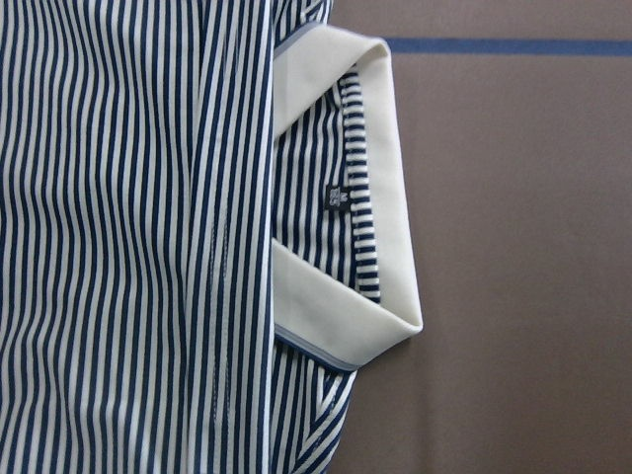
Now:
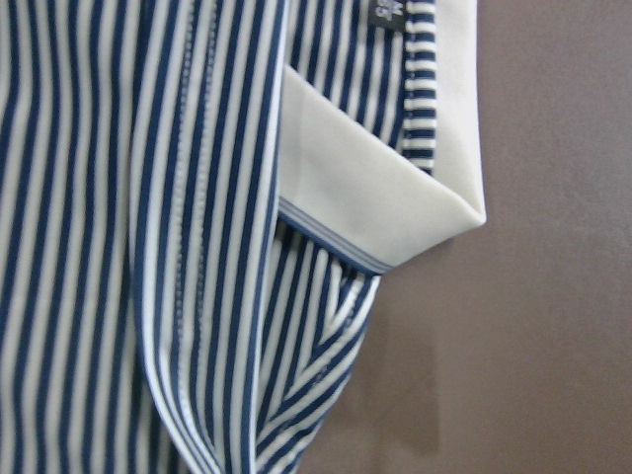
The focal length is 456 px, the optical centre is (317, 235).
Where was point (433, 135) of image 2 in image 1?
[376, 275]
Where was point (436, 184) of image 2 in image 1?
[380, 309]
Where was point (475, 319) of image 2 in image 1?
[432, 396]
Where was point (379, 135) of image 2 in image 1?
[342, 278]
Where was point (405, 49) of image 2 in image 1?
[352, 222]
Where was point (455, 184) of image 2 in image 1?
[397, 305]
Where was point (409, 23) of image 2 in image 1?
[352, 205]
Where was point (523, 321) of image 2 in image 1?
[472, 395]
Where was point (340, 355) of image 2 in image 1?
[329, 429]
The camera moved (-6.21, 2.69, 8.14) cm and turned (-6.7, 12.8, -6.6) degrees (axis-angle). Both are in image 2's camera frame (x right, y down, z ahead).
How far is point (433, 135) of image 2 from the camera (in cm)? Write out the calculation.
Same point in image 1: (376, 275)
Lens distortion: small
Corrected for the turn = (376, 275) rotated by (6.7, -12.8, 6.6) degrees = (272, 222)
Disparity in x = 272 − 433 = -161 px
Pixels from centre = 272 − 317 = -45 px
Depth = (focal length × move right − pixels from centre × move ahead) / disparity = (456 × (-6.21) − (-45) × 8.14) / (-161) = (-2831.76 − (-366.3)) / (-161) = -2465.46 / (-161) = 15.3 cm
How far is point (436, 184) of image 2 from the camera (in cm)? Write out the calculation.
Same point in image 1: (380, 309)
Lens distortion: small
Corrected for the turn = (380, 309) rotated by (6.7, -12.8, 6.6) degrees = (272, 256)
Disparity in x = 272 − 436 = -164 px
Pixels from centre = 272 − 317 = -45 px
Depth = (focal length × move right − pixels from centre × move ahead) / disparity = (456 × (-6.21) − (-45) × 8.14) / (-164) = (-2831.76 − (-366.3)) / (-164) = -2465.46 / (-164) = 15.0 cm
